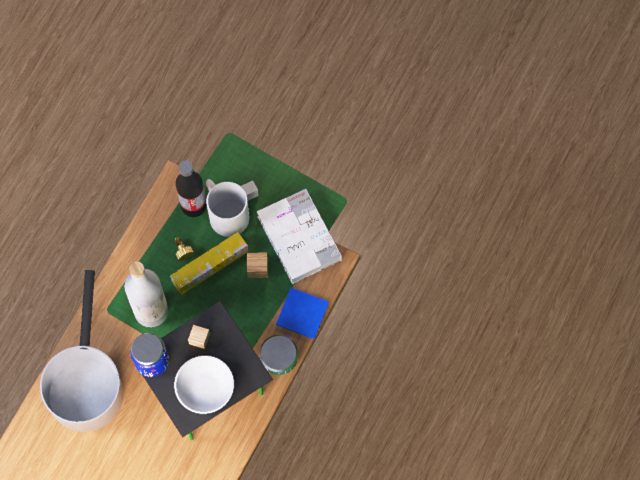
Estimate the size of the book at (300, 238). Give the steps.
True size: about 18.3 cm
Endpoints: (281, 201), (317, 271)
Size in pixels = sqrt((317 - 281)^2 + (271 - 201)^2) = 79 px
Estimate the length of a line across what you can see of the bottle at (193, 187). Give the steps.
True size: about 5.9 cm
Endpoints: (177, 191), (203, 186)
Size in pixels = sqrt((203 - 177)^2 + (191 - 186)^2) = 26 px
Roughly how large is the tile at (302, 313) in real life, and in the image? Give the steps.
True size: about 9.0 cm
Endpoints: (283, 306), (321, 320)
Size in pixels = sqrt((321 - 283)^2 + (320 - 306)^2) = 40 px
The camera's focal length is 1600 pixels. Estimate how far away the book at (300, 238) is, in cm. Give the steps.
Depth = focal length * true size / size in pixels = 1600 * 18.3 / 79 = 370.6 cm
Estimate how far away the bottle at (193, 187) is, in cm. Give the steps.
Depth = focal length * true size / size in pixels = 1600 * 5.9 / 26 = 363.1 cm
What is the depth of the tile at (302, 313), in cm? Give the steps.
Depth = focal length * true size / size in pixels = 1600 * 9.0 / 40 = 360.0 cm
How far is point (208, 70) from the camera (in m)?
4.802
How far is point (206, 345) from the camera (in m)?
3.386
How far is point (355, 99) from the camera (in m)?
4.770
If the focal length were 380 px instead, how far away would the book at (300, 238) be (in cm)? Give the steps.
Depth = focal length * true size / size in pixels = 380 * 18.3 / 79 = 88.0 cm
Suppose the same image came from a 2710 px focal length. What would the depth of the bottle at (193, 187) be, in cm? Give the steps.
Depth = focal length * true size / size in pixels = 2710 * 5.9 / 26 = 615.0 cm
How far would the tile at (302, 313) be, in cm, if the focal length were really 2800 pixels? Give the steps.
Depth = focal length * true size / size in pixels = 2800 * 9.0 / 40 = 630.0 cm
